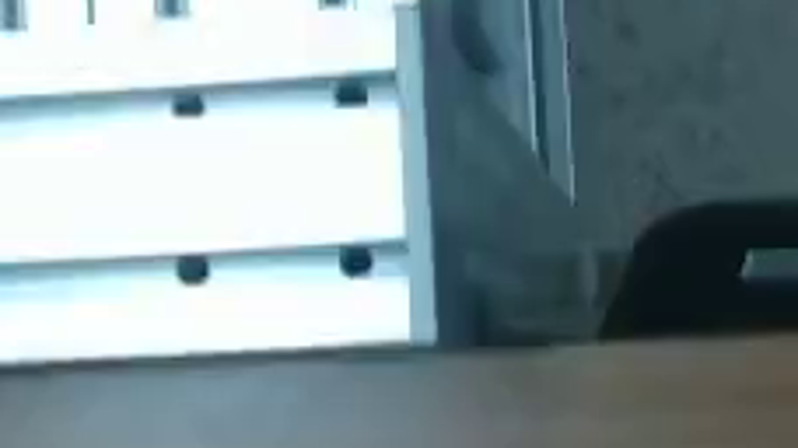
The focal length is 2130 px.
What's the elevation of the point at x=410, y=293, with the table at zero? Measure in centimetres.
~5.7 cm

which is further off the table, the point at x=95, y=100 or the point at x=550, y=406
the point at x=95, y=100

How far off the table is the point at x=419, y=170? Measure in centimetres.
~6.0 cm

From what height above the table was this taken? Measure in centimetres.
~43.1 cm

